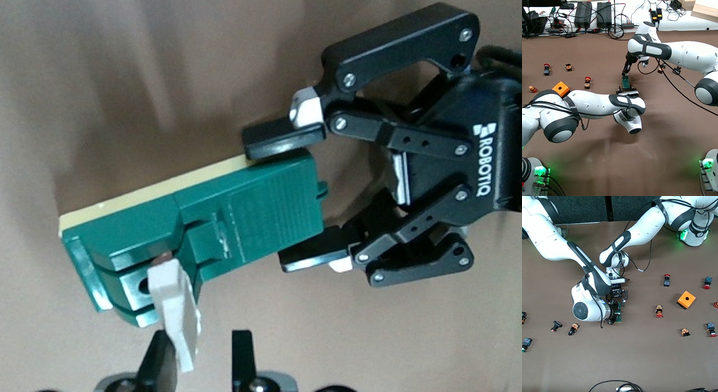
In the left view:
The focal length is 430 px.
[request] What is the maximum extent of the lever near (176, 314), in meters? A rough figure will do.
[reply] 0.04 meters.
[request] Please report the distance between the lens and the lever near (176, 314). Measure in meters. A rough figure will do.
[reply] 0.15 meters.
